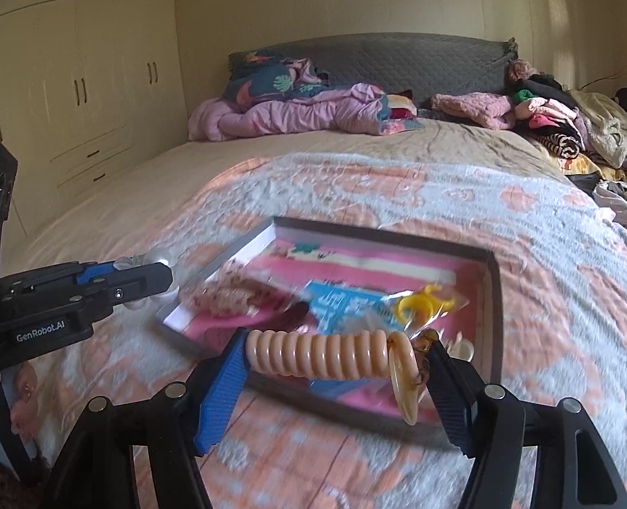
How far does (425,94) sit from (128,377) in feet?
6.545

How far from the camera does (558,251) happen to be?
1.063 feet

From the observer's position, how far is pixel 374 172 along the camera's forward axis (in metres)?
0.630

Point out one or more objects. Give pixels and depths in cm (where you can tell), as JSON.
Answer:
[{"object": "shallow dark-rimmed box", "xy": [493, 290], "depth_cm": 24.7}, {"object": "pink quilt", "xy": [290, 110], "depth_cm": 126.8}, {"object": "peach spiral hair tie", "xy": [319, 351]}, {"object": "clear bag", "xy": [425, 309]}]

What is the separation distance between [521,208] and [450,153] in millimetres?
410

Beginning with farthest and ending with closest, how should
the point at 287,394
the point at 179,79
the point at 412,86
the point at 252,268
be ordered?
the point at 179,79 → the point at 412,86 → the point at 252,268 → the point at 287,394

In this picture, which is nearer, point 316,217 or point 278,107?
point 316,217

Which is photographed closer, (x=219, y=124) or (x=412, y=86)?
(x=219, y=124)

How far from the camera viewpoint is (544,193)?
1.632 ft

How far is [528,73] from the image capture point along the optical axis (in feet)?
3.753

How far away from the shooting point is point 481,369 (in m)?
0.194

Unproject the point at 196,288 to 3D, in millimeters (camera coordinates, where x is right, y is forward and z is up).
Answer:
(-124, 288, -35)

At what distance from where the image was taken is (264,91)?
1267mm

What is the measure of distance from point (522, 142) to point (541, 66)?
1169 mm

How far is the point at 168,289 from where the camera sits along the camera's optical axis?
162 millimetres

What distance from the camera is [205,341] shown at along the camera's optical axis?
251mm

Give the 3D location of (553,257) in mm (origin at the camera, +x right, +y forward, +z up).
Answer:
(342, 312, -2)

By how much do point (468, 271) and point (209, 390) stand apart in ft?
1.025
